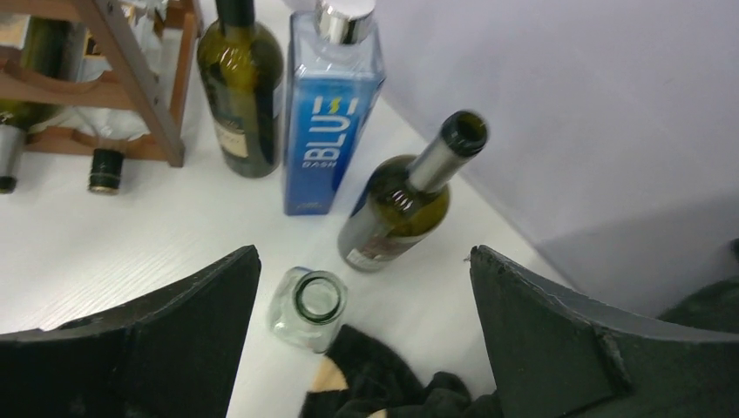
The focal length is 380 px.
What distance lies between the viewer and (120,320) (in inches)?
3.02

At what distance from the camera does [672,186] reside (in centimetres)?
37.6

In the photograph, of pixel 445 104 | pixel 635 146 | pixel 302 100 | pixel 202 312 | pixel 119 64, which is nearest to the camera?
pixel 202 312

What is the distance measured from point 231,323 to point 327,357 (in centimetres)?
34.1

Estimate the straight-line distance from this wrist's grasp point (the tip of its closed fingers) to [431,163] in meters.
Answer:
0.12

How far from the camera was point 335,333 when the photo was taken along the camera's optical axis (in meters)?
0.44

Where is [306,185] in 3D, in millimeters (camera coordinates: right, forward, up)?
(-64, 393, 26)

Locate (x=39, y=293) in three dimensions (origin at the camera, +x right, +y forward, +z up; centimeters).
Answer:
(-34.5, 39.3, -8.8)

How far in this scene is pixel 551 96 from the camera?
15.98 inches

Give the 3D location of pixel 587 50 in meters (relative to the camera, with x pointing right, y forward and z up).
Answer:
(0.208, 0.352, 0.151)

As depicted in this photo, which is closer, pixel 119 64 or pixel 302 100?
pixel 302 100

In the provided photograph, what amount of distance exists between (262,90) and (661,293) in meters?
0.52

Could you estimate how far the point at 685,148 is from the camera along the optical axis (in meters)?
0.35

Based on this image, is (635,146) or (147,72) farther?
(635,146)

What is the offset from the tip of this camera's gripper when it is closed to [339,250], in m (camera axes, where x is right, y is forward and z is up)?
(-0.034, 0.326, -0.034)

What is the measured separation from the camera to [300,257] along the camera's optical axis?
468 mm

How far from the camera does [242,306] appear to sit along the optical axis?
0.13m

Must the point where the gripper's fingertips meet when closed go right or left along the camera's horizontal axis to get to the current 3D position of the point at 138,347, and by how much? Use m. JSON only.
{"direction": "left", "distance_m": 0.041}

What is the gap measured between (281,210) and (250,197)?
42mm

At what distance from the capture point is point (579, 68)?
36.8cm

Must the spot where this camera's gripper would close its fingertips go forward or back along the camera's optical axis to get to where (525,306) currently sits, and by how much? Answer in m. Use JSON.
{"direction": "back", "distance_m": 0.053}

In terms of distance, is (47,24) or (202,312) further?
(47,24)

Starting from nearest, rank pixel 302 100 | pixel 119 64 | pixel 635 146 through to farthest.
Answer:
pixel 302 100
pixel 119 64
pixel 635 146

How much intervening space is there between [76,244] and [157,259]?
86 millimetres

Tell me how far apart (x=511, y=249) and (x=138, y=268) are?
48.0 centimetres

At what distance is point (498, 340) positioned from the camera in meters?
0.12

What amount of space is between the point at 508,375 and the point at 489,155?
45.3 centimetres
